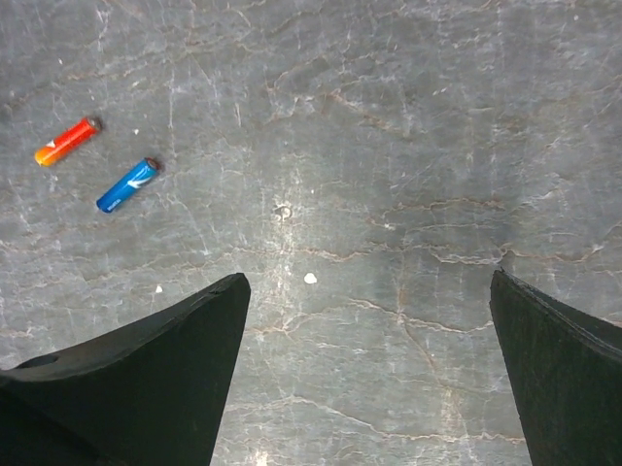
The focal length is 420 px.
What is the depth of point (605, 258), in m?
0.220
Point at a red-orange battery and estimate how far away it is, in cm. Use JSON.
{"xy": [80, 133], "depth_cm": 24.4}
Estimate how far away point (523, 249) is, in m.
0.226
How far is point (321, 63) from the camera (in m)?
0.228
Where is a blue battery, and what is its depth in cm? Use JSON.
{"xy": [142, 174], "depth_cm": 24.2}
